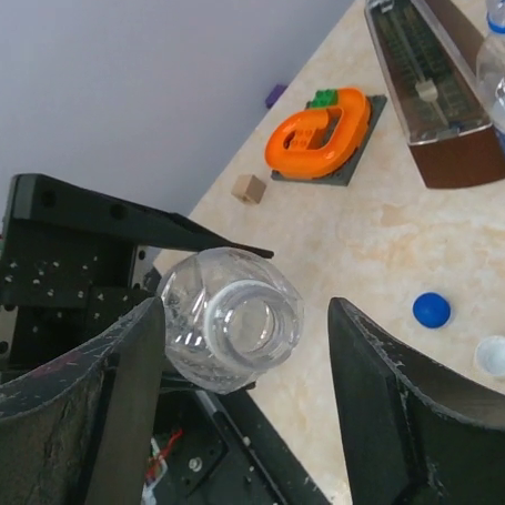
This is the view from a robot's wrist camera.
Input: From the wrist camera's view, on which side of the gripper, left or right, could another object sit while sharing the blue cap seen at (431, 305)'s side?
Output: right
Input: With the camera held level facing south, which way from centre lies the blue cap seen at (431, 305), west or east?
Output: west
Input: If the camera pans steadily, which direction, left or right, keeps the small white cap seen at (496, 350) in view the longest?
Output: right
